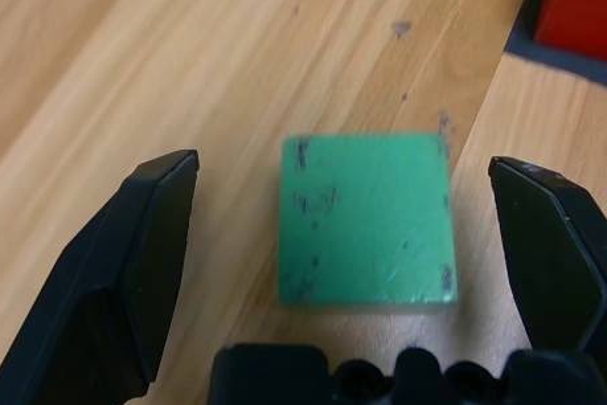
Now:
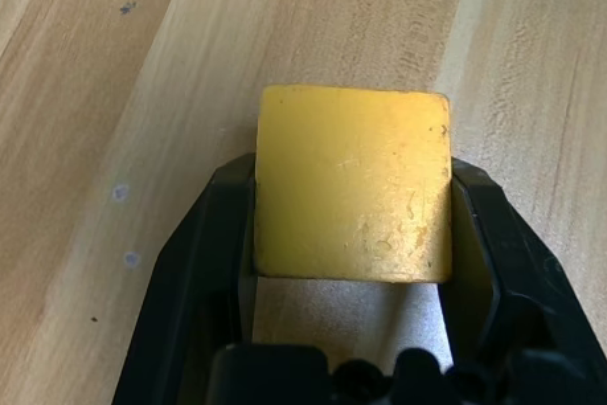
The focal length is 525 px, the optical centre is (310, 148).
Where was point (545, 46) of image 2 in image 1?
out of view
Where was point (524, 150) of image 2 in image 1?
out of view
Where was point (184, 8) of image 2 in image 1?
[470, 170]
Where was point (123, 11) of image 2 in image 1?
hidden
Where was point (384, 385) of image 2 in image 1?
on the gripper
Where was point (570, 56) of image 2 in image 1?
out of view
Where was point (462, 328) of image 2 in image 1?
on the gripper
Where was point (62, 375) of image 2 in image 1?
out of view
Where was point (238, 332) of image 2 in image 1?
on the gripper
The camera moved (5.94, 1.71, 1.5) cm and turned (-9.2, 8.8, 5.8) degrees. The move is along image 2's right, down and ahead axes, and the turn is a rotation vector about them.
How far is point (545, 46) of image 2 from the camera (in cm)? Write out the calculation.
Same point in image 1: out of view, so can't triangulate
Depth: about 14.9 cm
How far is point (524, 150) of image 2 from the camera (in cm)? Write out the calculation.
Same point in image 1: out of view, so can't triangulate
Depth: about 14.2 cm
